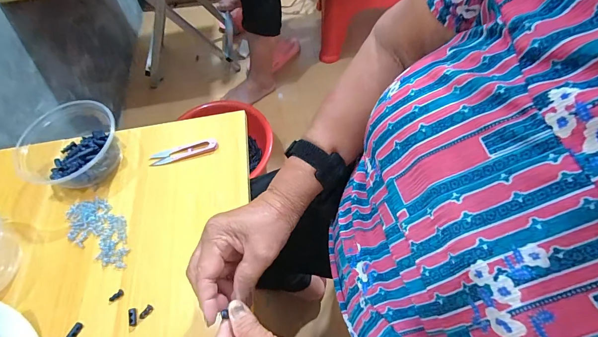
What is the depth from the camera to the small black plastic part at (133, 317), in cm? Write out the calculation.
Edge pixels: (132, 308), (133, 326)
Physical size across the line of sight ≈ 2.2 cm
Size in pixels = sqrt((133 - 132)^2 + (326 - 308)^2) = 18 px
Focal length ≈ 320 px
Depth = focal length * physical size / size in pixels = 320 * 2.2 / 18 = 39.1 cm
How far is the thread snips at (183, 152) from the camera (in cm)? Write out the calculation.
Edge pixels: (150, 163), (218, 144)
Physical size across the line of sight ≈ 10.6 cm
Size in pixels = sqrt((218 - 150)^2 + (163 - 144)^2) = 71 px
Depth = focal length * physical size / size in pixels = 320 * 10.6 / 71 = 47.8 cm
